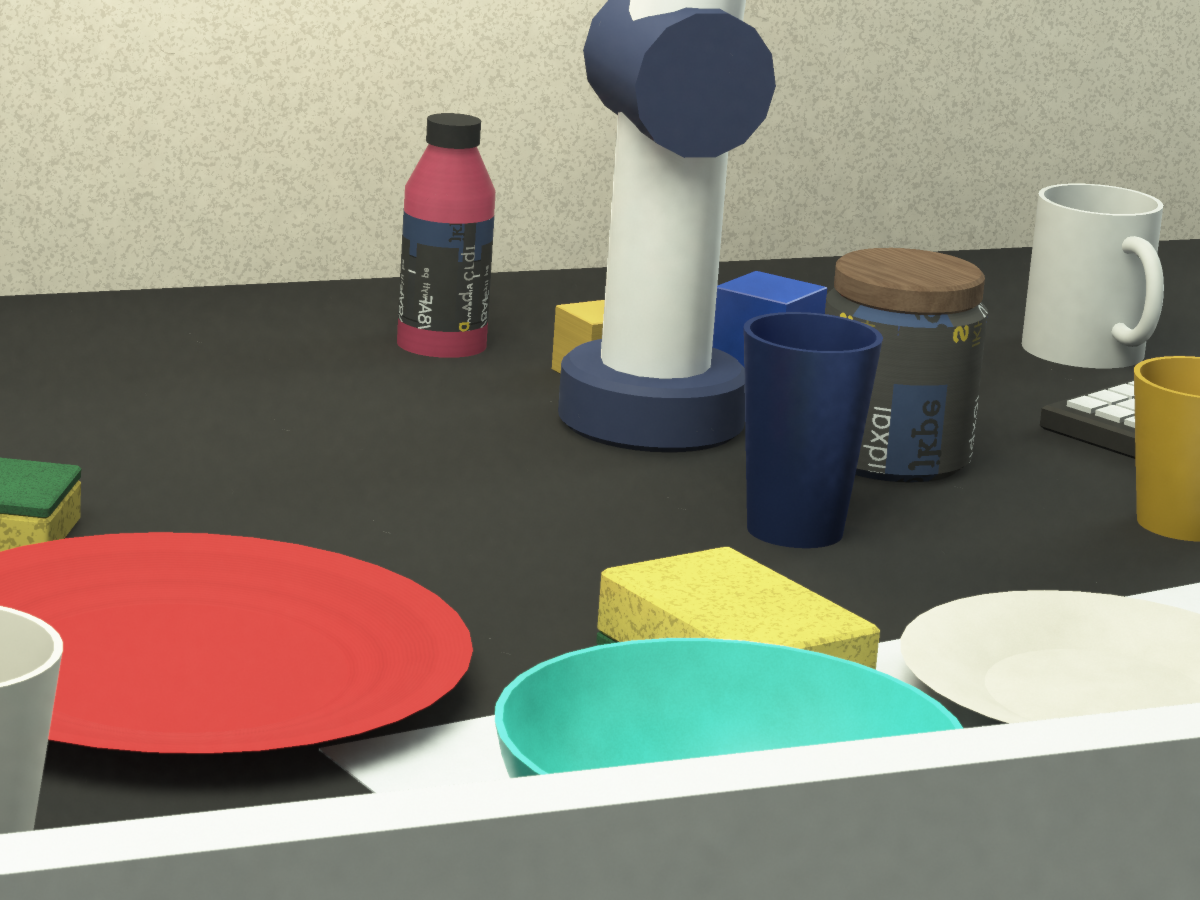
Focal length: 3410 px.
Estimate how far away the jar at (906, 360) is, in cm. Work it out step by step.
Physical size ≈ 12.4 cm
Edges: (906, 248), (906, 481)
Apparent size = 481 - 248 = 233 px
Distance = focal length · physical size / apparent size = 3410 · 12.4 / 233 = 181.5 cm
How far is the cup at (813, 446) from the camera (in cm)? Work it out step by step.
Physical size ≈ 11.6 cm
Edges: (813, 313), (813, 547)
Apparent size = 547 - 313 = 234 px
Distance = focal length · physical size / apparent size = 3410 · 11.6 / 234 = 169.0 cm
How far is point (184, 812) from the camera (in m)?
1.320
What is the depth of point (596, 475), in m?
1.732
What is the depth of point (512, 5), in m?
2.027
